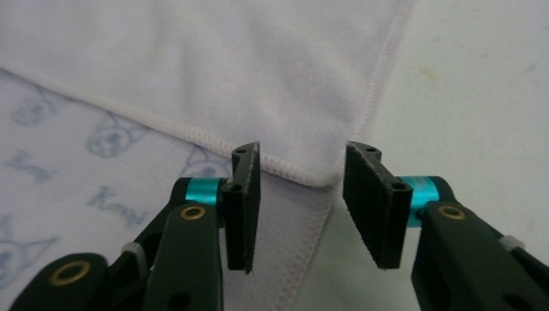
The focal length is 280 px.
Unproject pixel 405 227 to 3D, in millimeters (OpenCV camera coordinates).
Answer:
(33, 18, 70)

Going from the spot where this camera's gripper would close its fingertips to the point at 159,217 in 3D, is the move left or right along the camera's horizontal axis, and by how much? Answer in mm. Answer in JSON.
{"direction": "left", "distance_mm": 39}

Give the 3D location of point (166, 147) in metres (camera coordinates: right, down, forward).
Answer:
(-0.050, -0.004, 0.130)

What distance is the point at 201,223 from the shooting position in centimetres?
6.5

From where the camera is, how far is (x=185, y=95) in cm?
14.8

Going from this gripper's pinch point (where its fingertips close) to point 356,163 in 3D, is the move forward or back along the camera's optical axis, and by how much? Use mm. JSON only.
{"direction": "back", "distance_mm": 26}

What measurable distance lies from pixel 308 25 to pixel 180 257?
165 millimetres

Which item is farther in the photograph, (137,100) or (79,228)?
(137,100)

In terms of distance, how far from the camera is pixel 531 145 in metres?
0.122

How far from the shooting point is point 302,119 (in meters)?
0.135

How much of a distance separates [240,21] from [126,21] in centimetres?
7.9

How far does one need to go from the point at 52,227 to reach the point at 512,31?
0.257 m

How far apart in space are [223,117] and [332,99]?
0.181ft

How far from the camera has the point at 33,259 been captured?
0.340ft

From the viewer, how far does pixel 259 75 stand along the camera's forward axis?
15.4cm

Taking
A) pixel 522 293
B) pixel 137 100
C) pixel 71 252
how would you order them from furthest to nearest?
pixel 137 100, pixel 71 252, pixel 522 293

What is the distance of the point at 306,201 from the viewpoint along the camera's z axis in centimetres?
11.2

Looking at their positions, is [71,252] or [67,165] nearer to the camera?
[71,252]

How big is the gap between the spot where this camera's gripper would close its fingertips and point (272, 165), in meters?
0.014

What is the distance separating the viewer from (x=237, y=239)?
0.073m

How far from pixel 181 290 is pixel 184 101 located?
114mm

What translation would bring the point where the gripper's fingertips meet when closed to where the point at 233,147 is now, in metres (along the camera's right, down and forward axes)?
(-0.026, -0.012, 0.010)

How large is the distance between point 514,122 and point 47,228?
20.7cm

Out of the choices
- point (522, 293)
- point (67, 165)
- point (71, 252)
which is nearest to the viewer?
point (522, 293)

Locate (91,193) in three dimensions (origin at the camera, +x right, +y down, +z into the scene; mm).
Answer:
(-77, 16, 118)

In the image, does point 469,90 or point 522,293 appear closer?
point 522,293

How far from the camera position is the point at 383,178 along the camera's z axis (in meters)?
0.073
